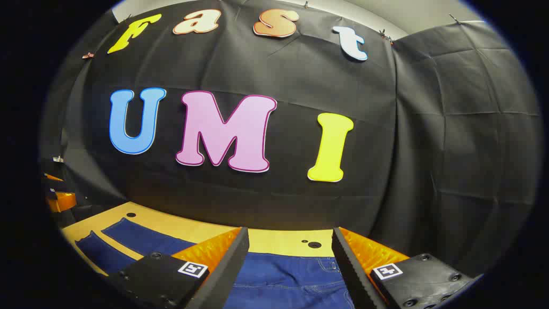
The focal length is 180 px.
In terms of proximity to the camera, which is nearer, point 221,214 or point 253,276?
point 253,276

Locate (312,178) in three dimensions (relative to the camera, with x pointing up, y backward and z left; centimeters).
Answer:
(-11.0, -65.8, -15.1)

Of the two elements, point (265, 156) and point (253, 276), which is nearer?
point (253, 276)

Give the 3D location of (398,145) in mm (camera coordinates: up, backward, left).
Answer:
(54, -711, -638)

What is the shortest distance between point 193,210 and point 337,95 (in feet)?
2.681

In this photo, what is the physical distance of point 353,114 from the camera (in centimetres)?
65.5

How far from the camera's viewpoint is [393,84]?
0.690m

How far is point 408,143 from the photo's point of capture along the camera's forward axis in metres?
0.660

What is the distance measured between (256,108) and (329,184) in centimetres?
45.2

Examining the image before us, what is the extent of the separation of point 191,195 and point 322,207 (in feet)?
1.833

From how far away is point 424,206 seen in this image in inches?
20.96

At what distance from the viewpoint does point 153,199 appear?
0.611 m

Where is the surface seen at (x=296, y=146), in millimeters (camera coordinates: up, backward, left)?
(33, -632, -83)

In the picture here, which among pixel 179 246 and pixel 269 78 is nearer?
pixel 179 246

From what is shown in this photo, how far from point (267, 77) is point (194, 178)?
514 millimetres

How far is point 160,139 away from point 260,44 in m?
0.585

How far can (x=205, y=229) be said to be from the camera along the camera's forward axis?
621 mm

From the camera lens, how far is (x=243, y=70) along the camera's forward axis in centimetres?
56.6

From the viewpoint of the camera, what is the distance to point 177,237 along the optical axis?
51.7cm

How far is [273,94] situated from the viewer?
591 millimetres

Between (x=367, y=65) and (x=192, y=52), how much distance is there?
81.4 cm
